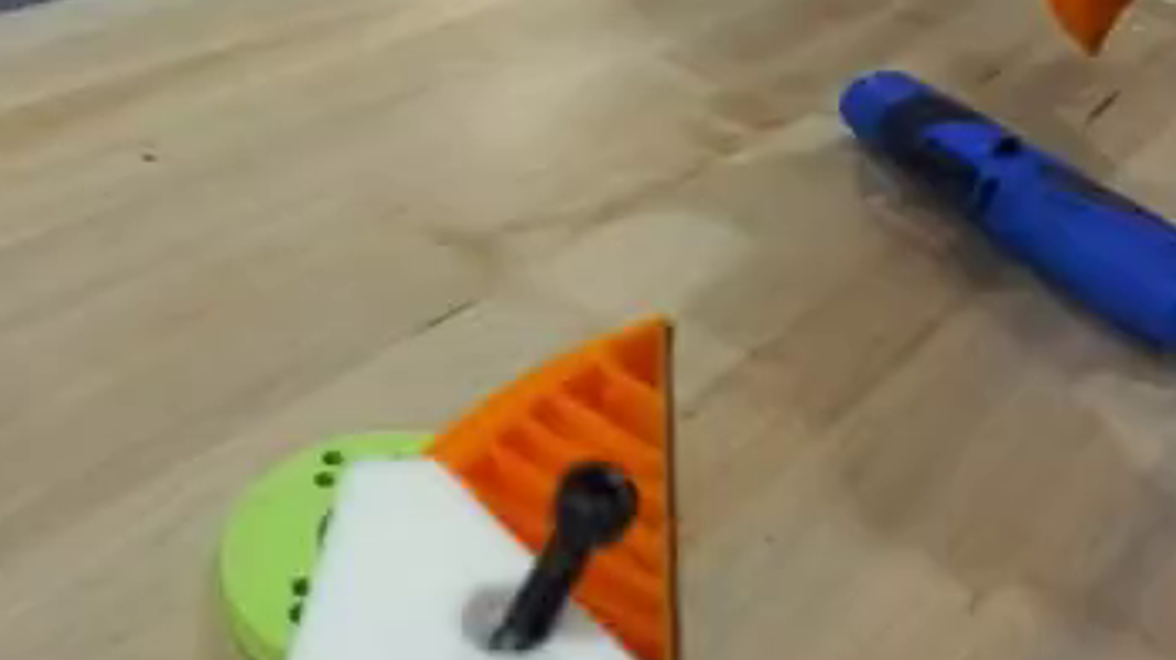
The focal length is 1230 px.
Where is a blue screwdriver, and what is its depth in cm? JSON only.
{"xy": [1117, 257], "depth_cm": 48.3}
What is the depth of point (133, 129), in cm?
53.2
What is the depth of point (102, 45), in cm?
58.9
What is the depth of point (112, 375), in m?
0.409
